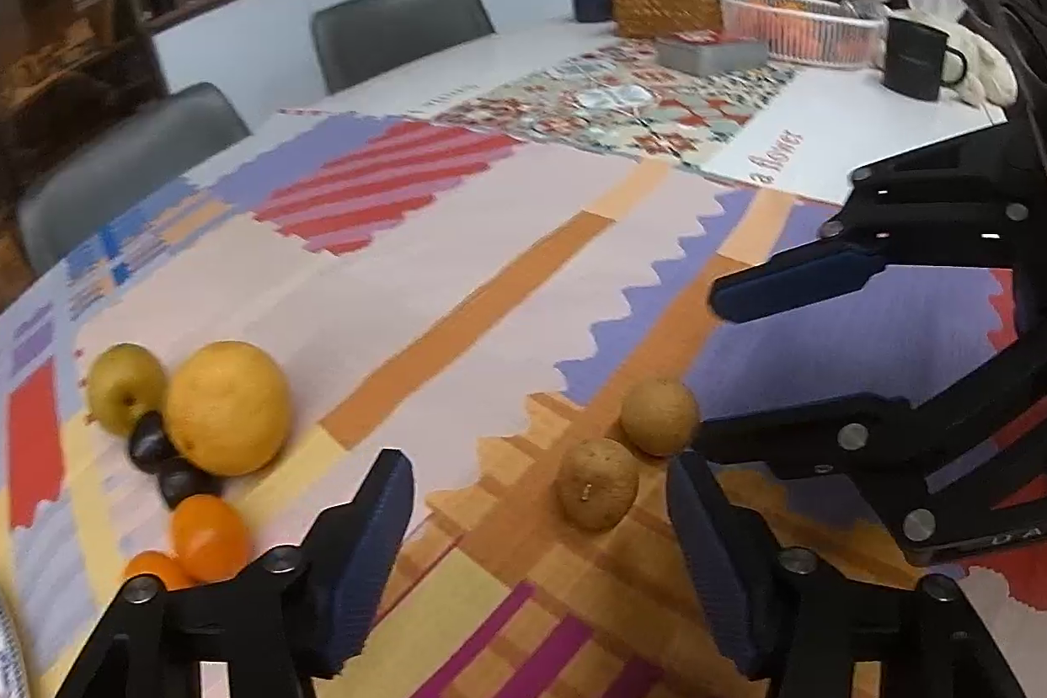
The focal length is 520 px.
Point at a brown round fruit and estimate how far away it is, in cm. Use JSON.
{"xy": [598, 476], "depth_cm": 14.5}
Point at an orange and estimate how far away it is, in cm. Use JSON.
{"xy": [210, 536], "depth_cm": 13.8}
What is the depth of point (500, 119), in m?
0.449
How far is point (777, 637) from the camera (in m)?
0.060
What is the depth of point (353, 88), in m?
0.652
